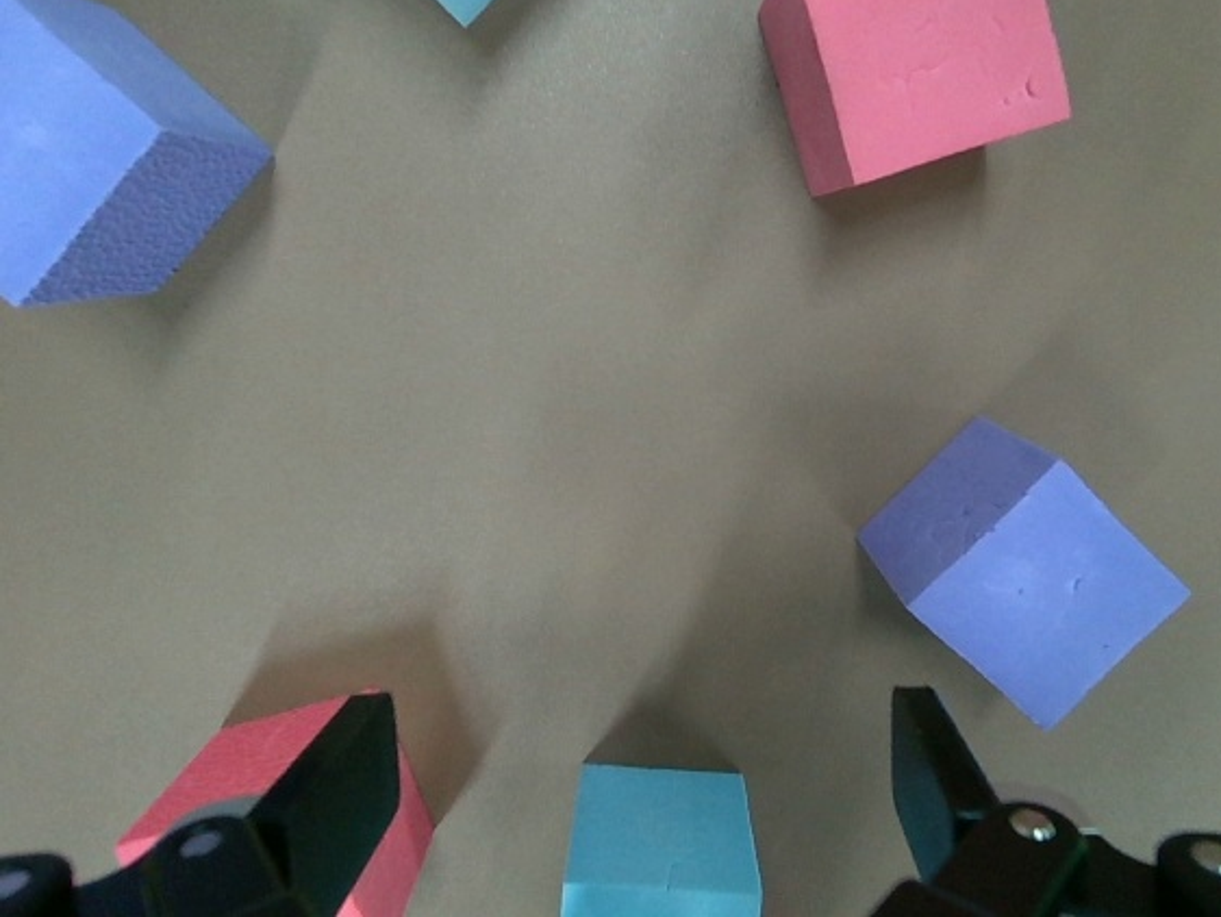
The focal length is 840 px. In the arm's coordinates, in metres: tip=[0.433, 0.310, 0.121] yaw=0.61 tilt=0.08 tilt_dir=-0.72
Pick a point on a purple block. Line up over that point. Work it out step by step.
Purple block: pixel (90, 146)
Going straight down, the gripper lands at: (658, 503)
Offset right in the picture ~ -0.136 m
Offset up in the picture ~ 0.113 m
Picture right, in the arm's axes = (cos(yaw), sin(yaw)) = (cos(0.61), sin(0.61)) = (0.820, 0.573)
Picture up, in the arm's axes = (-sin(yaw), cos(yaw)) = (-0.573, 0.820)
Move = offset right * picture right + offset up * picture up = -0.136 * (0.820, 0.573) + 0.113 * (-0.573, 0.820) = (-0.176, 0.015) m
Goal = tip + move = (0.433, 0.310) + (-0.176, 0.015) = (0.257, 0.325) m
Distance to move = sqrt((-0.176)**2 + 0.015**2) = 0.177 m
Lined up before moving (within 0.02 m)? 0.177 >= 0.02, so no
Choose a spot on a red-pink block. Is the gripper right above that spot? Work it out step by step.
Red-pink block: pixel (220, 768)
Going straight down, the gripper lands at: (658, 503)
Offset right in the picture ~ -0.140 m
Offset up in the picture ~ -0.075 m
Picture right, in the arm's axes = (cos(yaw), sin(yaw)) = (cos(0.61), sin(0.61)) = (0.820, 0.573)
Picture up, in the arm's axes = (-sin(yaw), cos(yaw)) = (-0.573, 0.820)
Move = offset right * picture right + offset up * picture up = -0.140 * (0.820, 0.573) + (-0.075) * (-0.573, 0.820) = (-0.072, -0.142) m
Goal = tip + move = (0.433, 0.310) + (-0.072, -0.142) = (0.361, 0.168) m
Distance to move = sqrt((-0.072)**2 + (-0.142)**2) = 0.159 m
Lined up (within 0.02 m)? 0.159 >= 0.02, so no
